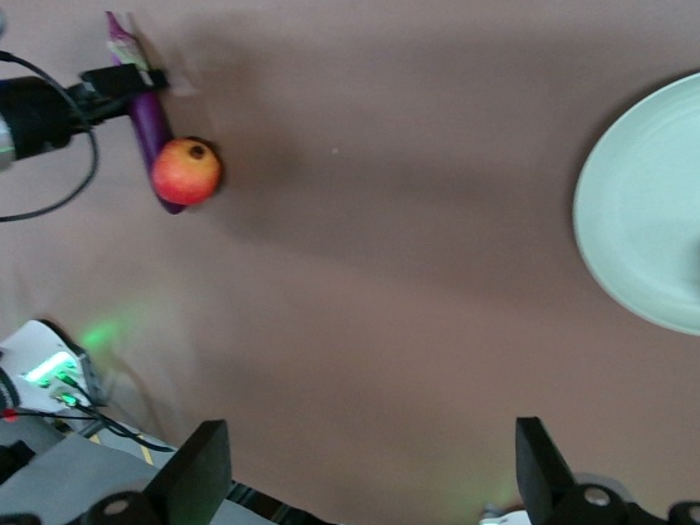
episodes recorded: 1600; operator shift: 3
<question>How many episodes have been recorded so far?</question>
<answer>1600 episodes</answer>
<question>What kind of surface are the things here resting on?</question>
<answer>They are on a smooth, plain pinkish-brown surface that looks like a tabletop.</answer>
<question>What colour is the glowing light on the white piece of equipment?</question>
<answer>Green</answer>
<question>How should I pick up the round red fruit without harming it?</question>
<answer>Grip it gently around its widest part and avoid squeezing hard, so the skin doesn't bruise.</answer>
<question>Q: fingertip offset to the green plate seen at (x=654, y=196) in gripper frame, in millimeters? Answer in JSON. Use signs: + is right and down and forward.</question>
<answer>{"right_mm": 225, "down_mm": -75, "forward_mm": 255}</answer>
